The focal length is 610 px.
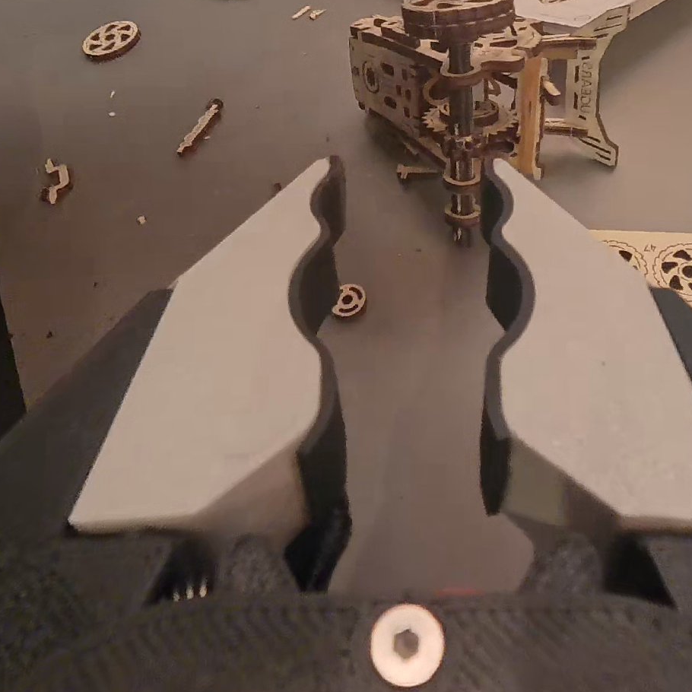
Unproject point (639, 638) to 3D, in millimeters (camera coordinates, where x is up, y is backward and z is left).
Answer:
(-23, -54, -24)

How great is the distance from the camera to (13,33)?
37.0cm

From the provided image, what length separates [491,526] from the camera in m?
0.172

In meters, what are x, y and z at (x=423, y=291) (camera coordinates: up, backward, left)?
(0.021, -0.210, -0.028)

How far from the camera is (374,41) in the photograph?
0.708 ft

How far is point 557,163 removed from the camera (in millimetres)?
220

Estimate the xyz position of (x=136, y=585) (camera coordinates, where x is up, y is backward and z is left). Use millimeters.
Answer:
(-21, -65, 19)

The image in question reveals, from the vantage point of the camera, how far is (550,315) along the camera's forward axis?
0.285 feet

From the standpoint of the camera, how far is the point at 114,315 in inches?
9.47

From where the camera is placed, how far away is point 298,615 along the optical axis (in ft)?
0.189

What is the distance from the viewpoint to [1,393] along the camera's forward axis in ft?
0.785

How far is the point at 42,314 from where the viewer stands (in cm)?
25.0
